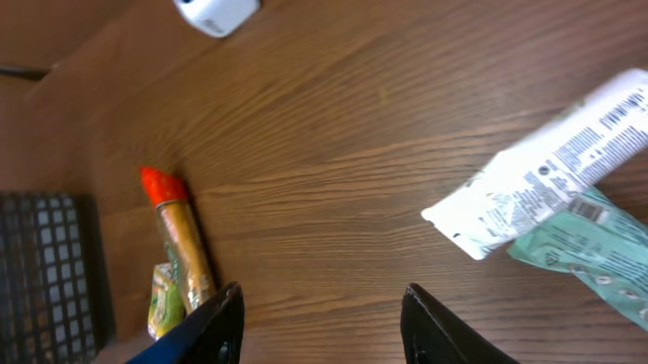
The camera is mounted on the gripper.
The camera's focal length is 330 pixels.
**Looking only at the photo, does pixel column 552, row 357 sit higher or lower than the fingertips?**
lower

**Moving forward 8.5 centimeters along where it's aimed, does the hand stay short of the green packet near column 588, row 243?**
yes

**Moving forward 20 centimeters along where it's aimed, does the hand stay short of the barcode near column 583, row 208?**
no

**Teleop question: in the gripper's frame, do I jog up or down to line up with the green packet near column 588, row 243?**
down

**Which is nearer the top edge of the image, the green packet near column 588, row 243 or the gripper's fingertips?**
the green packet near column 588, row 243

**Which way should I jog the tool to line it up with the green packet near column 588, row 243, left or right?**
right

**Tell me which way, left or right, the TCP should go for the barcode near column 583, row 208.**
right

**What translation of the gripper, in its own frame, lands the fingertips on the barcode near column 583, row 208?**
right: 19.7 centimeters, down: 5.0 centimeters, forward: 14.4 centimeters

